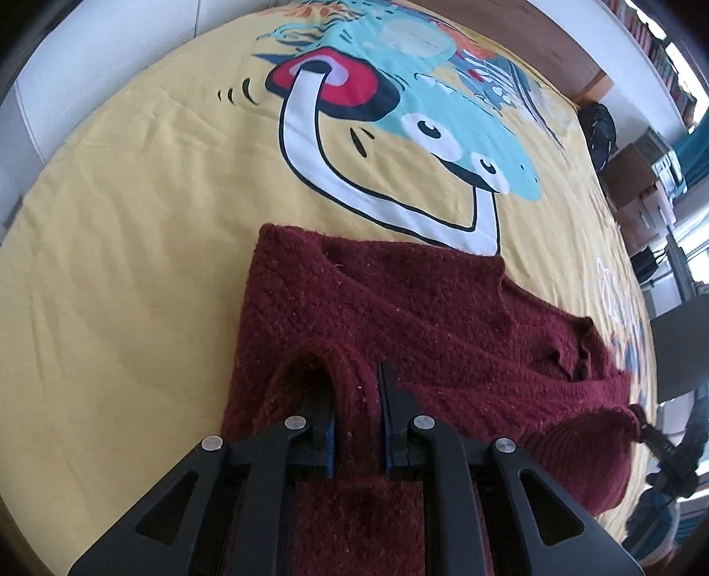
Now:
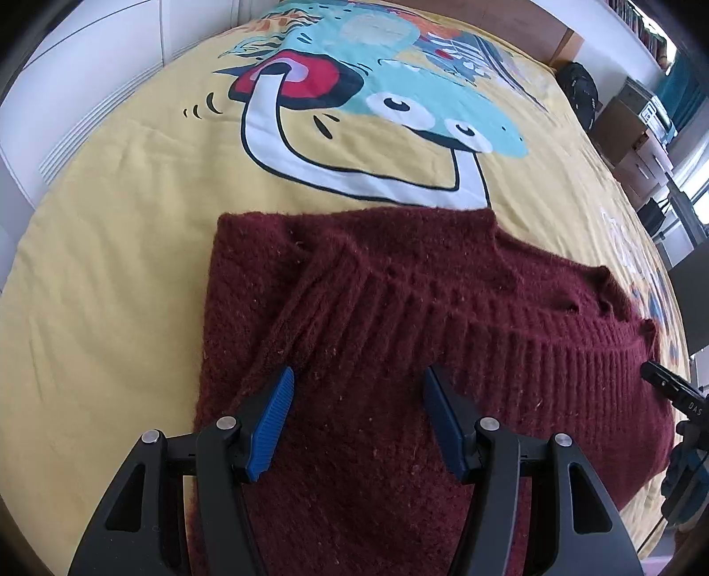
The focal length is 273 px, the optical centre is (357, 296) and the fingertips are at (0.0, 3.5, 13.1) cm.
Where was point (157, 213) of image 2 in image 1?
[185, 202]
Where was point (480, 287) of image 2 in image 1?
[480, 328]
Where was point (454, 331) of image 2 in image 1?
[457, 365]
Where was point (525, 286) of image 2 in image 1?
[518, 330]
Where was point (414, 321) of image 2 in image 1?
[427, 358]
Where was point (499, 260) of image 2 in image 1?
[501, 305]
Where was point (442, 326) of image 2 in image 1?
[447, 364]
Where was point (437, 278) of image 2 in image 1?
[447, 317]
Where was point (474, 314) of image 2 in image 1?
[474, 352]
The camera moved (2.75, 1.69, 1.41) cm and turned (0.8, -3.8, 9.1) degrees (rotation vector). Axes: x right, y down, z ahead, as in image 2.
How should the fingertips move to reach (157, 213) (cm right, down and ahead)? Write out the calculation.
Match in image 1: (185, 202)
Lens distortion: too large to triangulate
Estimated depth ≈ 15.9 cm
Right of the camera ≈ -15.3 cm
Down from the camera ≈ -6.3 cm
Offset = (right, down, depth) - fingertips = (-15.3, -6.3, 15.9) - (0.0, 3.5, 13.1) = (-15.3, -9.8, 2.8) cm
Between the fingers? no
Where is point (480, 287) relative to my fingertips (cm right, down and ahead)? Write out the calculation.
Match in image 1: (480, 328)
Lens distortion: too large to triangulate
Estimated depth ≈ 16.1 cm
Right of the camera ≈ 7.8 cm
Down from the camera ≈ -0.5 cm
Offset = (right, down, depth) - fingertips = (7.8, -0.5, 16.1) - (0.0, 3.5, 13.1) = (7.8, -4.0, 3.0) cm
Between the fingers? no
